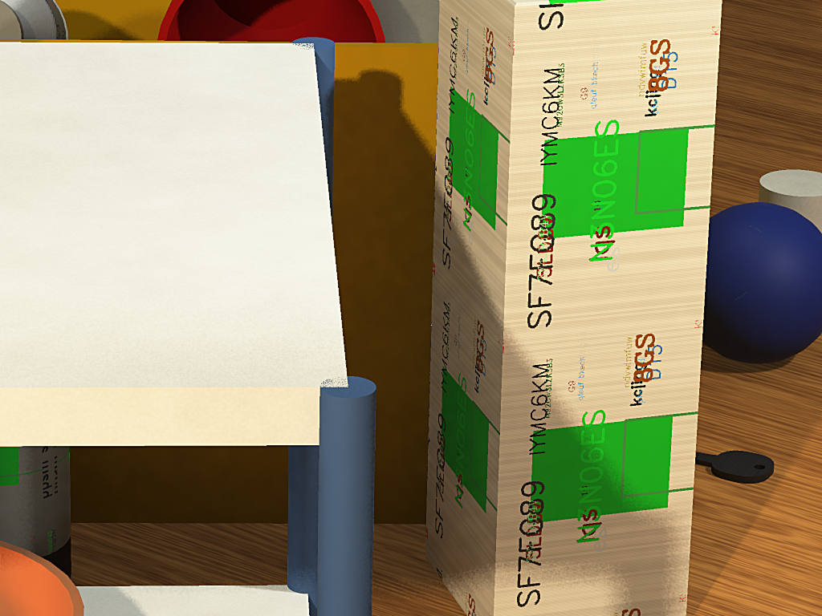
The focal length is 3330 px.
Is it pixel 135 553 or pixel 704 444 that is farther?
pixel 704 444

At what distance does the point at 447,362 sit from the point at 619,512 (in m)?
0.074

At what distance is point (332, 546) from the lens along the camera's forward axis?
2.492 ft

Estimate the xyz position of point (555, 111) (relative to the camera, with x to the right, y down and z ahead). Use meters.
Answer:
(0.043, -0.058, 0.989)

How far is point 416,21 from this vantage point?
4.021 ft

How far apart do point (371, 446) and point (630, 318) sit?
0.921 feet

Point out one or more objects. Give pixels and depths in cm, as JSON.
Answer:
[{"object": "key", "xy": [738, 466], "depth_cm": 118.1}]

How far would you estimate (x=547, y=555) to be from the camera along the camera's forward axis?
1044 mm

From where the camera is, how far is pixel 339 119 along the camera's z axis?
3.553 feet

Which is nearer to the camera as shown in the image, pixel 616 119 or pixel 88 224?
pixel 88 224

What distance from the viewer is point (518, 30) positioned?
97.5 centimetres

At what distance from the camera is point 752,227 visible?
1249 mm

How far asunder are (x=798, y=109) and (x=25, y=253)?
799 mm

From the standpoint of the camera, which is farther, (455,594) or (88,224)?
(455,594)

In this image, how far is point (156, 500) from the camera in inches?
44.52

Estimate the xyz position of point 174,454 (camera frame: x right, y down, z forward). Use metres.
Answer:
(-0.080, 0.049, 1.125)

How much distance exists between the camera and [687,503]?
105.3 centimetres

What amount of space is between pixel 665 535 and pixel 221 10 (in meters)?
0.297
